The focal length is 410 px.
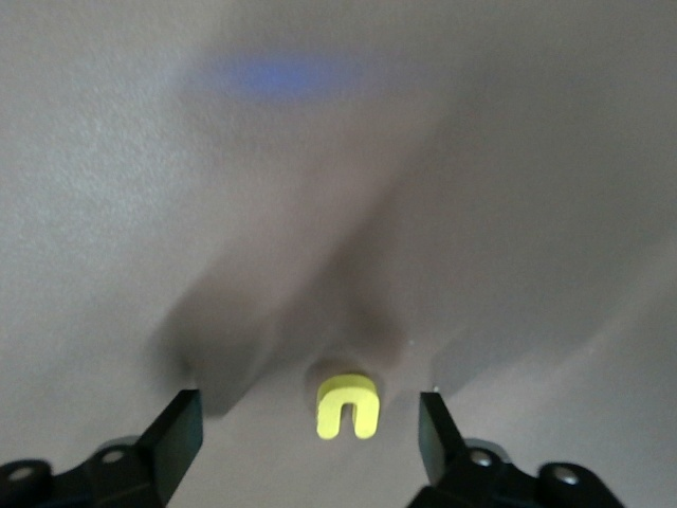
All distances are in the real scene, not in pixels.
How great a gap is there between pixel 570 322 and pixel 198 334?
5.52 inches

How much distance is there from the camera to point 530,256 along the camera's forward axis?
0.15 m

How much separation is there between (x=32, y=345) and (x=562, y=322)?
0.19 meters

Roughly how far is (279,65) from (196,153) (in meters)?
0.04

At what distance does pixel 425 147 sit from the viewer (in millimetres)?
129

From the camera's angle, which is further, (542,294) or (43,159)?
(542,294)

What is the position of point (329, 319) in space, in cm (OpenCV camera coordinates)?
(-0.4, 2.3, 14.8)

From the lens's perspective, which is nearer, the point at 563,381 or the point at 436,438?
the point at 436,438

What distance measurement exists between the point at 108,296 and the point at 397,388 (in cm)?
11.1

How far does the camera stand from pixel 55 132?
11.9cm

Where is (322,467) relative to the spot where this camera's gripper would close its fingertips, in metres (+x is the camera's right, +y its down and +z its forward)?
(0.003, 0.030, 0.008)

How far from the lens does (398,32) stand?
0.12 m

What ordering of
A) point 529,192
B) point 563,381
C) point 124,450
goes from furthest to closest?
point 563,381 → point 529,192 → point 124,450

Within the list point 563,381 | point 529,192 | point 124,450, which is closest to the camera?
point 124,450

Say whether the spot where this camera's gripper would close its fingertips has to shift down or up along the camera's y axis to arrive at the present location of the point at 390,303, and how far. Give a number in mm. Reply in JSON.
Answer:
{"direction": "up", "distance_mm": 43}

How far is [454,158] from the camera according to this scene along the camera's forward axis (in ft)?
0.43

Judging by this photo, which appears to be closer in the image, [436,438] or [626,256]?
[436,438]

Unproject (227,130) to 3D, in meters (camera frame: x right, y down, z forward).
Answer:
(-0.034, -0.038, 0.123)

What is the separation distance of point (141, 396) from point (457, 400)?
12.3cm

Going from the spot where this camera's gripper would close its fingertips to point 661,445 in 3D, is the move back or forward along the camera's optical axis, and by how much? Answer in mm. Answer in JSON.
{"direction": "forward", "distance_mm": 21}

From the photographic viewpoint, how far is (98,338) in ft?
0.47

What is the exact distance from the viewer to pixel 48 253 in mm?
131

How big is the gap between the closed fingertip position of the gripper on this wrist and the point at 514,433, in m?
0.09

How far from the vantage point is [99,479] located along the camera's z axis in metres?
0.10

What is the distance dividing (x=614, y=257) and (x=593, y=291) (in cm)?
1.4

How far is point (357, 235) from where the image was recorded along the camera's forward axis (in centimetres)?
13.8

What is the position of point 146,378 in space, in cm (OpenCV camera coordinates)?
(-7.2, 4.5, 15.0)
